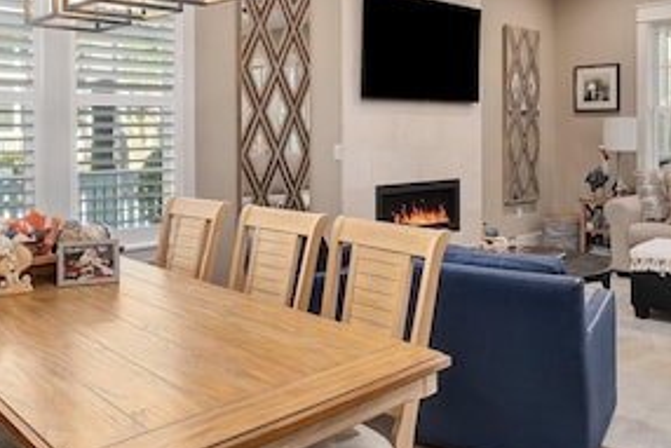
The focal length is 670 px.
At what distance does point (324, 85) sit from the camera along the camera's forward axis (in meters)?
4.84

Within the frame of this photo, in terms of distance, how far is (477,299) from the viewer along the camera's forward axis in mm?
2476

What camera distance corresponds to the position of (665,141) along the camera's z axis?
6.45 meters

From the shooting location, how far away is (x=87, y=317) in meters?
1.92

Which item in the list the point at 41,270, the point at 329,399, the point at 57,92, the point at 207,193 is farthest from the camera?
the point at 207,193

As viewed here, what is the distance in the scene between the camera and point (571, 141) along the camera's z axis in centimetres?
697

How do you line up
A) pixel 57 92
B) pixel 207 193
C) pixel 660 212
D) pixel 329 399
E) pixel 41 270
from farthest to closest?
pixel 660 212, pixel 207 193, pixel 57 92, pixel 41 270, pixel 329 399

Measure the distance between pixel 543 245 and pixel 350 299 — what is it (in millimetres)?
5168

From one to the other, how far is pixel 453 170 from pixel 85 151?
327 cm

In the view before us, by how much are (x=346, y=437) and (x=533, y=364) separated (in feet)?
2.98

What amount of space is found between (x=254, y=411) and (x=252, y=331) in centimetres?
48

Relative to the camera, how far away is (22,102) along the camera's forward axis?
3.44m

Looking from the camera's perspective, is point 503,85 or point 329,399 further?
point 503,85

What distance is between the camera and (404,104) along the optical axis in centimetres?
543

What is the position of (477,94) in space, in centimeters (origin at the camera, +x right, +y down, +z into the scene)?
(128, -118, 596)

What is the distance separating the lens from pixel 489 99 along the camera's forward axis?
632 centimetres

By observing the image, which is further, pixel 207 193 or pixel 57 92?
pixel 207 193

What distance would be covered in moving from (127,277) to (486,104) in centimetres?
465

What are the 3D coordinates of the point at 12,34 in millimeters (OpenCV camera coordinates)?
(-1663, -984, 3366)

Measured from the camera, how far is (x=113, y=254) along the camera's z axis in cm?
236

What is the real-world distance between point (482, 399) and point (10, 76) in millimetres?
2733

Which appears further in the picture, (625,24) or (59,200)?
(625,24)

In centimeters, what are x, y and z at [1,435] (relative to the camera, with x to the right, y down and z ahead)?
(-84, 52, 177)
